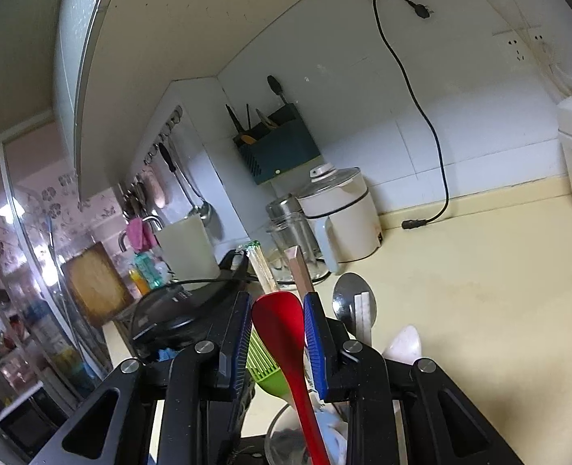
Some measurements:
Depth estimate for the spot at <471, 126>, please.
A. 68.4 cm
B. 117.0 cm
C. 23.4 cm
D. 40.0 cm
=> D.
Need depth of the spot at <379, 123> from the camera.
A. 53.6 cm
B. 99.2 cm
=> A.
Could you work out the distance between the spot at <428, 100> and the spot at <63, 187>?
A. 374.6 cm
B. 255.4 cm
C. 174.1 cm
D. 118.7 cm
=> C.
